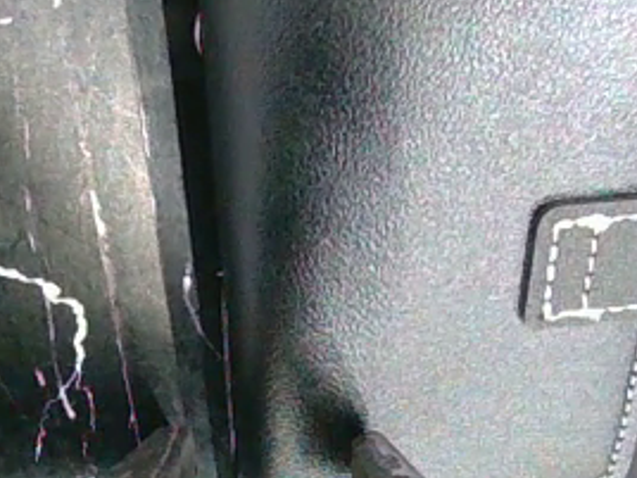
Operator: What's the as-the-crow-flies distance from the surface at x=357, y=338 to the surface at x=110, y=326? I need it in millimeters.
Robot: 37 mm
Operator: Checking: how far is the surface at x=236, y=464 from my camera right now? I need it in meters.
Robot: 0.155 m
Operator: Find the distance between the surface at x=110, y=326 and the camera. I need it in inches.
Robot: 5.4 in
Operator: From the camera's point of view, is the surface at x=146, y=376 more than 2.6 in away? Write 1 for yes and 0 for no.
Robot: 1
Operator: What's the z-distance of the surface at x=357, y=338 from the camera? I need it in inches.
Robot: 5.5 in
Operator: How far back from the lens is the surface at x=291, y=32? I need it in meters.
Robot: 0.122 m
